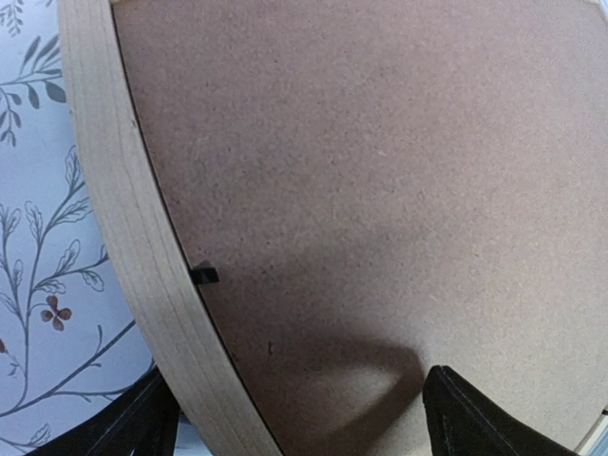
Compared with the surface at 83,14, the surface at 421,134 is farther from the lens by 4 cm.
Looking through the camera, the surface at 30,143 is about 9 cm away.
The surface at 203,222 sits 9 cm from the camera.
